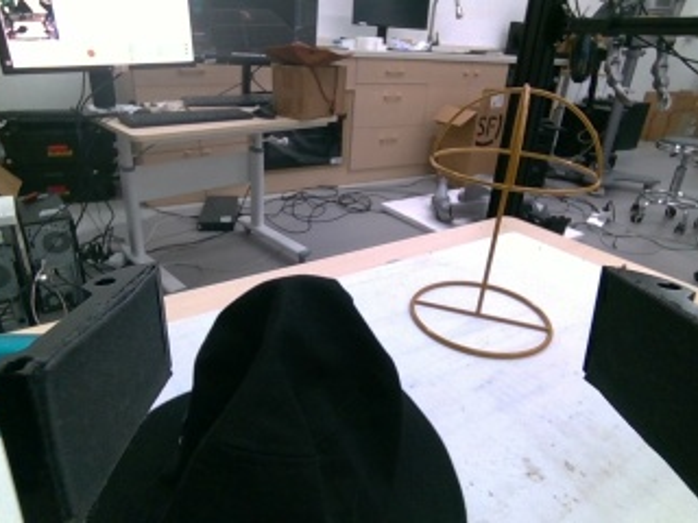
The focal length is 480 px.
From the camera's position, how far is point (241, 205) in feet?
8.332

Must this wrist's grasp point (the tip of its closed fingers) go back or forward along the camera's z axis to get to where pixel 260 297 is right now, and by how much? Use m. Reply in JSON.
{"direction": "forward", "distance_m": 0.147}

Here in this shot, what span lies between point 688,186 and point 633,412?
14.604ft

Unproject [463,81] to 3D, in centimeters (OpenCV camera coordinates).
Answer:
(78.7, -124.2, 329.3)

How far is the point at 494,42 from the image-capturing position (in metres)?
3.973

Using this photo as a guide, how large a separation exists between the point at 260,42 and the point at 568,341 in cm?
184.9

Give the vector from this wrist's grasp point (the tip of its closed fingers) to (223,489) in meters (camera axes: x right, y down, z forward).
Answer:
(-0.058, 0.089, 0.083)

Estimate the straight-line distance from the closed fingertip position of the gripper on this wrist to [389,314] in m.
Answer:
0.440

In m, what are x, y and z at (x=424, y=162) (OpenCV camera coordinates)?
(0.535, -0.711, 3.420)

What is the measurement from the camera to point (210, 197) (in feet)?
8.576

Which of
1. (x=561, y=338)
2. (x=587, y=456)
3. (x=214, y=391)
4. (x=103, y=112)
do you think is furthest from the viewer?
(x=103, y=112)

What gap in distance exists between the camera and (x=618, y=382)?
0.095 meters

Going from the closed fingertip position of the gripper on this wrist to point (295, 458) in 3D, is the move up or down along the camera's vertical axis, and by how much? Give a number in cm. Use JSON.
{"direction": "down", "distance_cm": 7.8}

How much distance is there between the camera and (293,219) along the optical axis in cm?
254.1

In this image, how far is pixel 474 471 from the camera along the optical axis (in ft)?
1.172

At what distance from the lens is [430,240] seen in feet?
2.548

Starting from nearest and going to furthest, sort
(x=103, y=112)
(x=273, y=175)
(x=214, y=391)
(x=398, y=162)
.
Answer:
1. (x=214, y=391)
2. (x=103, y=112)
3. (x=273, y=175)
4. (x=398, y=162)

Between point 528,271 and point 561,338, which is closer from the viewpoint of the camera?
point 561,338

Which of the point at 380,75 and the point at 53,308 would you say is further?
the point at 380,75

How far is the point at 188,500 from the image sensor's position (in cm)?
20.1

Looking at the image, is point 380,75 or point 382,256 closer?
point 382,256

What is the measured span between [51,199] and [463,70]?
2672 mm

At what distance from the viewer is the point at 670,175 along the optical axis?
3.619 meters

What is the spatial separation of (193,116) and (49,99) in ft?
5.826

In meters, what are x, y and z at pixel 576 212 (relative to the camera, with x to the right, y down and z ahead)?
(1.388, -0.300, 2.939)

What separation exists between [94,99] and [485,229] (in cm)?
145.1

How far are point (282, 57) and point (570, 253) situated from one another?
49.64 inches
